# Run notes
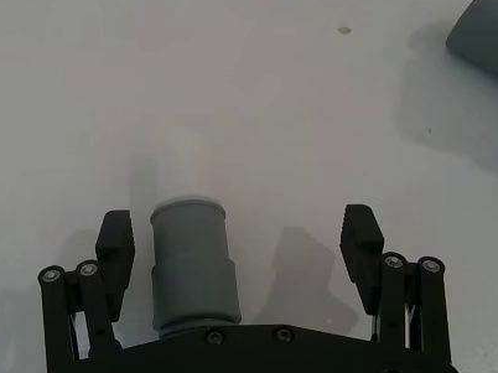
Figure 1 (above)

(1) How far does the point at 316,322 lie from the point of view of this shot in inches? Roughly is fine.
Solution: 7
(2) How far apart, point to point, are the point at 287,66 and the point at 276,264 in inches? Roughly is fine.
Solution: 4
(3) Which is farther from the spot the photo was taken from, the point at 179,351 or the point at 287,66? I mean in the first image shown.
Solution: point at 287,66
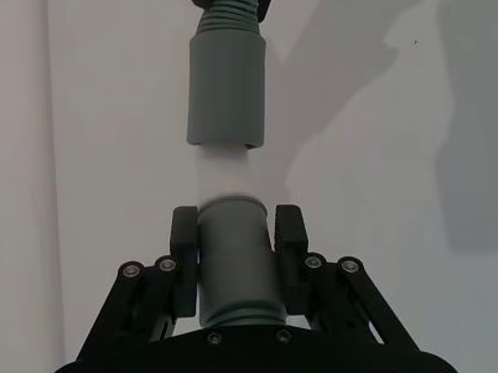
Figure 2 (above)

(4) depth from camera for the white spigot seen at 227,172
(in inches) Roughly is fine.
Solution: 7
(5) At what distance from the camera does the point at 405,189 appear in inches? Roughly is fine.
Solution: 9
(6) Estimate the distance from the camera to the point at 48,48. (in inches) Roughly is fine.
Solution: 16
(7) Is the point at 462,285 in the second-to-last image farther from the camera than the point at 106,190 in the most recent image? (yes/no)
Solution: No.
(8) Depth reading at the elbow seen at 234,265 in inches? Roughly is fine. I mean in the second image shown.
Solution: 6
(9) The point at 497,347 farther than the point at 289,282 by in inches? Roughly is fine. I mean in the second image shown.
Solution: 2
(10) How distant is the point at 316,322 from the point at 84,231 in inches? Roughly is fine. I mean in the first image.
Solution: 3
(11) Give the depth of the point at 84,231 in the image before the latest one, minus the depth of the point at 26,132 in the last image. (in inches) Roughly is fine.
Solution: -8
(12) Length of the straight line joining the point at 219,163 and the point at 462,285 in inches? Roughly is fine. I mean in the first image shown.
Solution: 4
